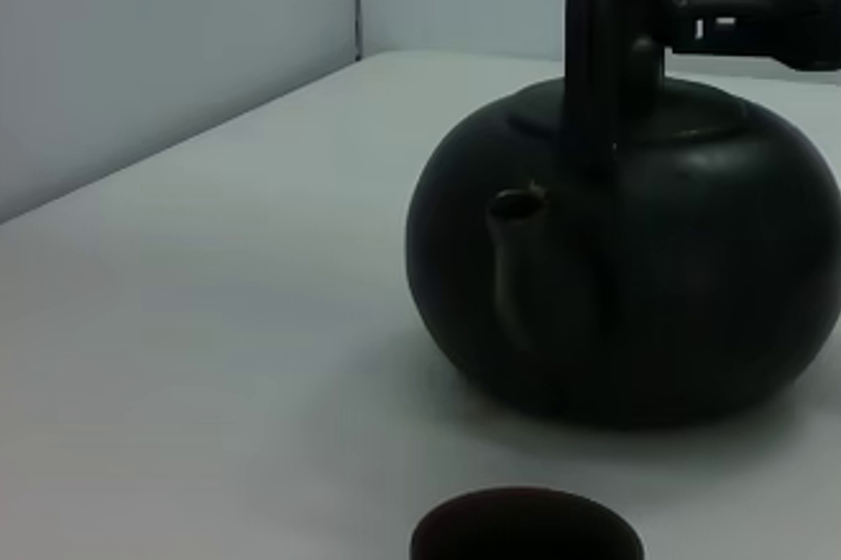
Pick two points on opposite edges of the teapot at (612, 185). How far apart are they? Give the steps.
Real size ≈ 11.5 cm
Edge pixels: (419, 313), (741, 100)
Apparent size = √((741 − 419)² + (313 − 100)²) = 386 px
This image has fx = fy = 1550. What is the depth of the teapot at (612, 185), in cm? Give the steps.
Distance = focal length × real size ÷ apparent size = 1550 × 11.5 ÷ 386 = 46.2 cm
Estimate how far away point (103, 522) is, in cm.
41.6
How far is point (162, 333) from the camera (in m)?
0.540
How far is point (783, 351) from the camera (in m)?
0.440
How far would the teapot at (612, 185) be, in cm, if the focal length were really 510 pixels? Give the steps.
Distance = focal length × real size ÷ apparent size = 510 × 11.5 ÷ 386 = 15.2 cm
